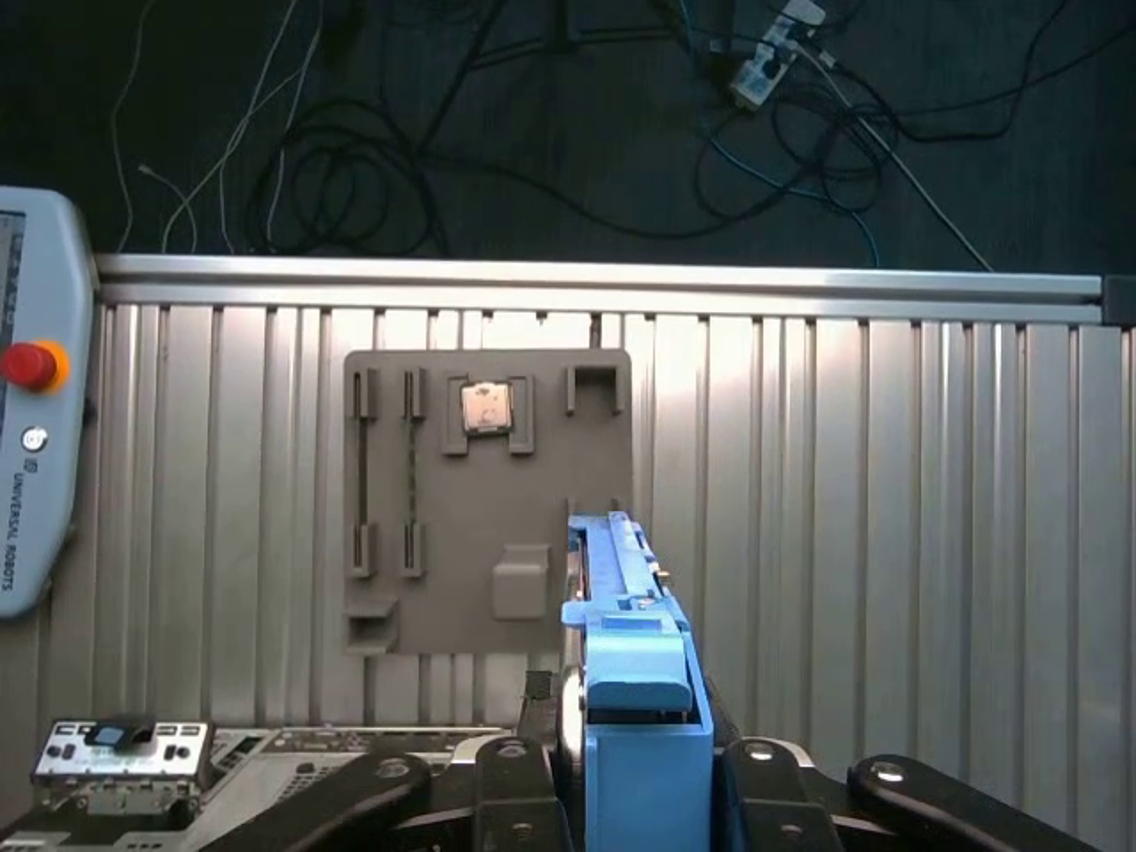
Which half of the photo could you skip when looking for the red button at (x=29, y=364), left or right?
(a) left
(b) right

(b)

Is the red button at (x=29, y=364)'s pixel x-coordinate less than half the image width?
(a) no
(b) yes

(b)

